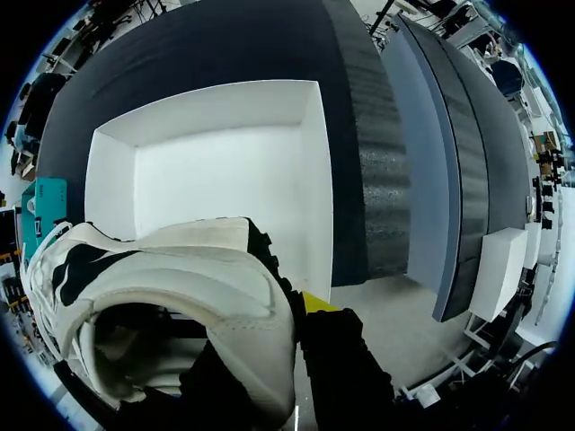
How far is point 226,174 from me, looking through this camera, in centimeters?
About 32.7 cm
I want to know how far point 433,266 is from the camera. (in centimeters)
About 50.5 cm
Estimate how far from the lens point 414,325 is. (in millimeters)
About 1259 mm
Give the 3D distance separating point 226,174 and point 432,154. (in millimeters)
About 629 mm
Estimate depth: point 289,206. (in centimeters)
About 33.7 cm
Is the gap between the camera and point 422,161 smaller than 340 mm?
No
